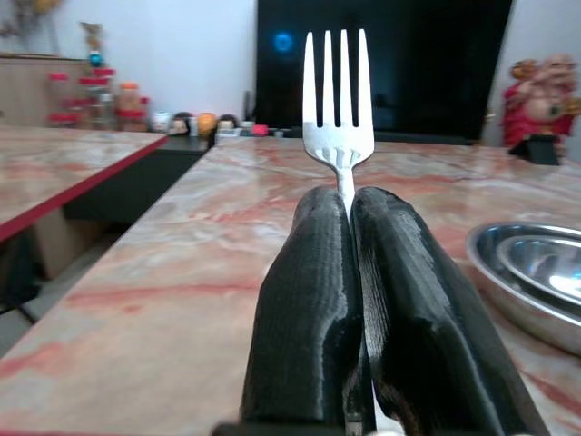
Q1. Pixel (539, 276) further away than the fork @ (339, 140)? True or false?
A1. true

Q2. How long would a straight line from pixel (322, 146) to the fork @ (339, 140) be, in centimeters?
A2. ~0.6 centimeters

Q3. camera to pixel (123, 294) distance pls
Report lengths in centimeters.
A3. ~30.8 centimeters

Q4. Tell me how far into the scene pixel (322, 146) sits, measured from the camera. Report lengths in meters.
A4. ~0.121 meters

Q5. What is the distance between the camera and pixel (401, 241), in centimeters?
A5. ~6.9 centimeters

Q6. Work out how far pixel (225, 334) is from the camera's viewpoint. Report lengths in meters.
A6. ~0.266 meters

